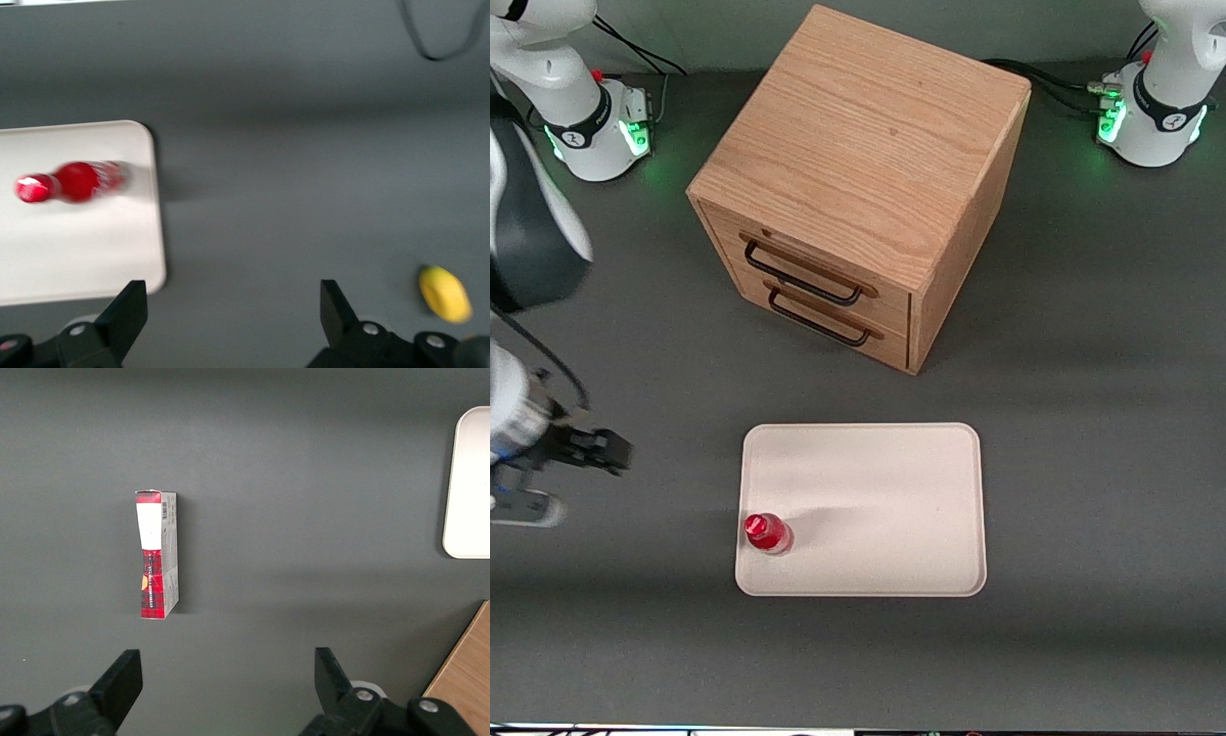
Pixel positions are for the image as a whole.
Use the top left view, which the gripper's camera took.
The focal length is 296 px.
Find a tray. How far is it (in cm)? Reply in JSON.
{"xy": [85, 246], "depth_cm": 44.9}
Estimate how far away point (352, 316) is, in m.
0.106
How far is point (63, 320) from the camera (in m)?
0.458
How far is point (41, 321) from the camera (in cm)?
45.6
